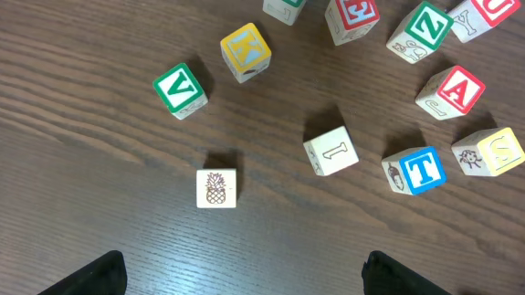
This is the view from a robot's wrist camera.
Does the width of the pineapple block located at 215,179 exceed 2 inches? Answer in JSON.
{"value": false}

Does the width of the yellow-topped cube located at 246,54 exceed 3 inches? Answer in JSON.
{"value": false}

Please report the distance between the lens and the yellow-topped cube located at 246,54. (in inches) Answer in JSON.
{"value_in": 9.0}

distance from camera to the green-lettered cube located at 178,88, in inches? Answer in JSON.
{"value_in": 9.0}

